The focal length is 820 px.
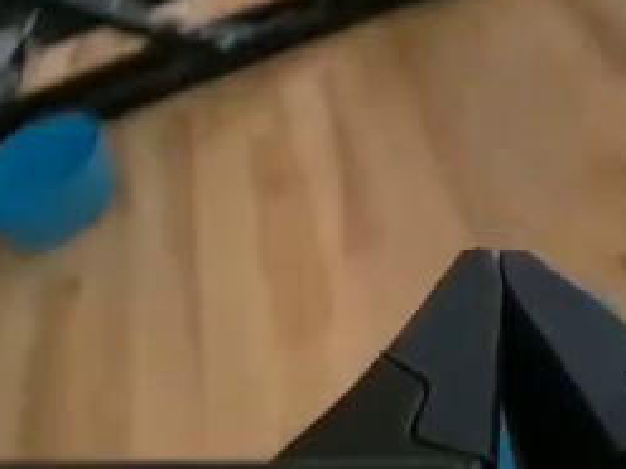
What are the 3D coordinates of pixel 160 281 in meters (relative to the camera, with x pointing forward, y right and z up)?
(0.600, -0.103, -0.031)

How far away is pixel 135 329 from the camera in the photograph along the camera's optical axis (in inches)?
22.71

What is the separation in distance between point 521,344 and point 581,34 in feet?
1.934

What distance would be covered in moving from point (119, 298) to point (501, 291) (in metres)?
0.536

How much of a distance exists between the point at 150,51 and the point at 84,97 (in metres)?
0.073

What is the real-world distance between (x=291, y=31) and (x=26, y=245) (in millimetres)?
285

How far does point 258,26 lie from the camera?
0.753 metres

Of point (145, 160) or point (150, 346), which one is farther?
point (145, 160)

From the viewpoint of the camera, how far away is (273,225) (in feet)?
1.957

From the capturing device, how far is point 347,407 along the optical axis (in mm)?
68

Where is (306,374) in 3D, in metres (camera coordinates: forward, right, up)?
(0.495, -0.002, -0.081)

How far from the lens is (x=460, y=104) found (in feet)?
2.016

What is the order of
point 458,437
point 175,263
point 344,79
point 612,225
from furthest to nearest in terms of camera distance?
point 344,79
point 175,263
point 612,225
point 458,437

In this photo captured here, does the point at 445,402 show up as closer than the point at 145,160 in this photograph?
Yes

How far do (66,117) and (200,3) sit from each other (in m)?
0.239

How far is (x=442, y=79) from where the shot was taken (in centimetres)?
64.2

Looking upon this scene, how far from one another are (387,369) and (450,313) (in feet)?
0.045

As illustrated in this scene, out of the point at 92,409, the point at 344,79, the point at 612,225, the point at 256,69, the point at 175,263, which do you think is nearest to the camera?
the point at 612,225

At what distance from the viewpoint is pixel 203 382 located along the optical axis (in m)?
0.521

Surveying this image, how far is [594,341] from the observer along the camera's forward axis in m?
0.076

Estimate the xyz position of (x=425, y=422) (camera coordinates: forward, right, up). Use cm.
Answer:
(6.4, 0.9, -1.4)

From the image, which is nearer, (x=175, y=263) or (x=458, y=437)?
(x=458, y=437)

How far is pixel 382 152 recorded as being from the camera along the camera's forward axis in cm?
60.7
